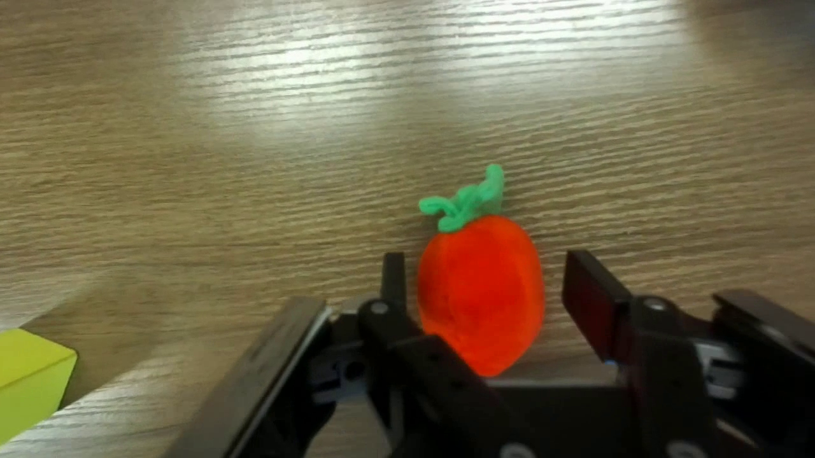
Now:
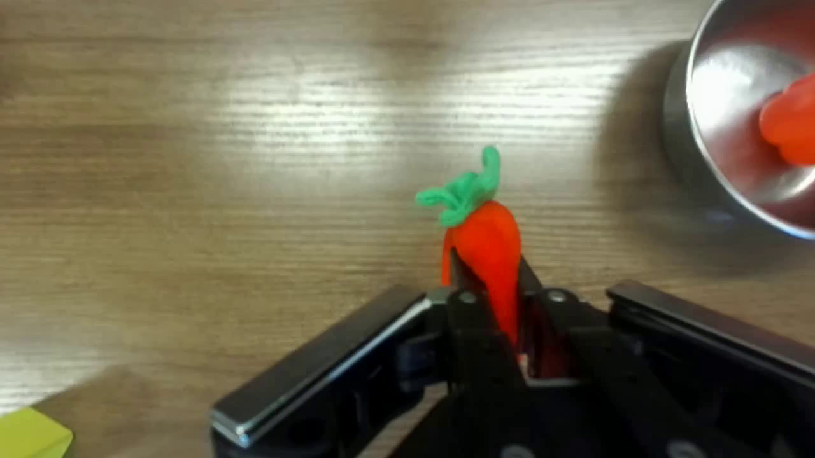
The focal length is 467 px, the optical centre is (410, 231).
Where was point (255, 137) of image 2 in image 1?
out of view
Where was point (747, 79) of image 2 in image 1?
out of view
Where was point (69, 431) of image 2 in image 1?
[71, 350]
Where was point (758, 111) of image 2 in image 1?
out of view
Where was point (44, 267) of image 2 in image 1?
[6, 162]
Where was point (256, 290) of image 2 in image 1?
[267, 163]
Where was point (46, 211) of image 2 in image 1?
out of view
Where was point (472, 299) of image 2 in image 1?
on the gripper
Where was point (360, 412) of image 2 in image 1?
on the gripper
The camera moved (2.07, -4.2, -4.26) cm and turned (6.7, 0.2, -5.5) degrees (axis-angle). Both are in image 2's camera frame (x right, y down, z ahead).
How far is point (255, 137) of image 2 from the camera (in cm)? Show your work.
In image 1: out of view, so can't triangulate
Depth ≈ 24.5 cm
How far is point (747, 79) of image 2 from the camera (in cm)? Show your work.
In image 1: out of view, so can't triangulate
Depth ≈ 22.8 cm
